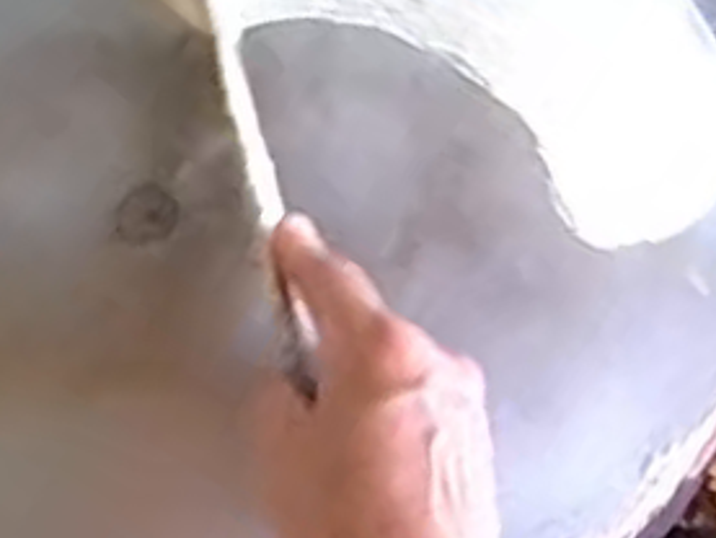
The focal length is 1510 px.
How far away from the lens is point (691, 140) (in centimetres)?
60.4

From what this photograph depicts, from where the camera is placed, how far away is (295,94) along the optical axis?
56.6 centimetres

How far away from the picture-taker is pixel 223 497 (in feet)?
1.603

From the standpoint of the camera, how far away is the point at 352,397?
43.8cm

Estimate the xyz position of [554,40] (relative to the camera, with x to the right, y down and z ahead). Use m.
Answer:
(0.076, -0.090, 0.608)

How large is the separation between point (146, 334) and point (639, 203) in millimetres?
198

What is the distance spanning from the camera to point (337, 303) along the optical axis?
1.516ft

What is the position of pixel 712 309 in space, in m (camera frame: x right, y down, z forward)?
(0.126, 0.014, 0.577)

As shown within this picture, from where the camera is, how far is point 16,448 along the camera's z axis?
49.5cm

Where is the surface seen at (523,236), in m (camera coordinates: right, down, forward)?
(0.059, -0.012, 0.567)

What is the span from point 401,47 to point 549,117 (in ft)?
0.202

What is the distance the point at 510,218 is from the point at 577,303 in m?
0.038

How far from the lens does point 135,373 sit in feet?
1.641

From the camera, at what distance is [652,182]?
59.1 centimetres

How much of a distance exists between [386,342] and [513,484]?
0.351 feet

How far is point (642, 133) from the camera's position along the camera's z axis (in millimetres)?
598

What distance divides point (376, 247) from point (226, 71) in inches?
3.25
